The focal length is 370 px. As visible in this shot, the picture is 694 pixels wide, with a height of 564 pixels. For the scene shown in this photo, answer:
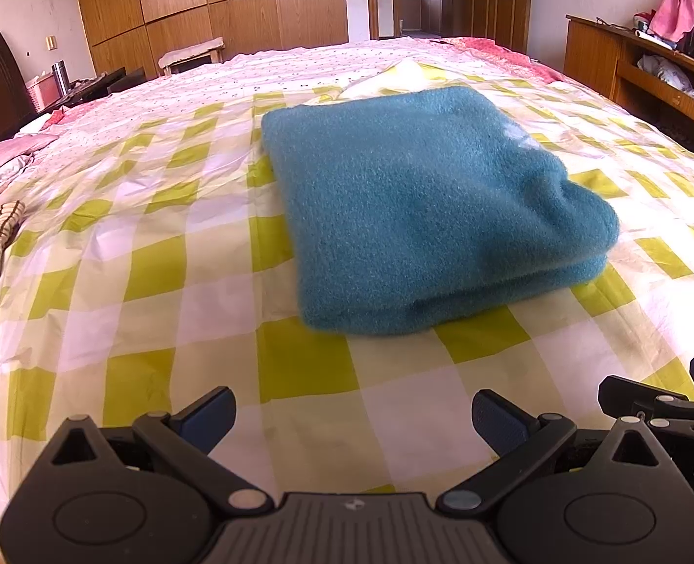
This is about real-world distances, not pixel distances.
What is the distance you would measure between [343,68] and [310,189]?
670 millimetres

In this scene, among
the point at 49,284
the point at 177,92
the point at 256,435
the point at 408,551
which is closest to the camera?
the point at 408,551

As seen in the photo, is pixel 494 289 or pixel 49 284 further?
pixel 49 284

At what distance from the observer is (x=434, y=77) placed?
602 millimetres

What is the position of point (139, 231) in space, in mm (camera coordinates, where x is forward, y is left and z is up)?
(296, 191, 49)

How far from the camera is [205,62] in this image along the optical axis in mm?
1663

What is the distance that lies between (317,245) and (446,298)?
0.079 m

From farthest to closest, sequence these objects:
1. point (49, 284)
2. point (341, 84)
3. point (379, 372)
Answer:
point (341, 84) > point (49, 284) > point (379, 372)

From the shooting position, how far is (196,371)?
0.198 meters

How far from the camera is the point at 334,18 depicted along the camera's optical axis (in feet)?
6.107

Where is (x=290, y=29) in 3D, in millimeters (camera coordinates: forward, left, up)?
(1847, 356, 1576)

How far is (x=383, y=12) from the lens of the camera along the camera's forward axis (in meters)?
3.176

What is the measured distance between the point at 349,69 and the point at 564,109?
456 mm

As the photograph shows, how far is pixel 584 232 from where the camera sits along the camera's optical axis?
175mm

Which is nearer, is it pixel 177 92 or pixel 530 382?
pixel 530 382

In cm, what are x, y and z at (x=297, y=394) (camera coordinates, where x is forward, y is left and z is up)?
(18.5, 2.7, -5.9)

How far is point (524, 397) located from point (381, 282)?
103mm

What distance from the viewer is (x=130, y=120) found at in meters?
0.683

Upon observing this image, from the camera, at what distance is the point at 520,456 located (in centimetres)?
6.8

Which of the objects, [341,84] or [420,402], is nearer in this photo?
[420,402]

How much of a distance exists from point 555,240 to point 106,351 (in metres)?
0.293

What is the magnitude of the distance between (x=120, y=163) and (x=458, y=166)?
0.461 m

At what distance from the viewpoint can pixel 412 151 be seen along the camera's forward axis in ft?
0.731
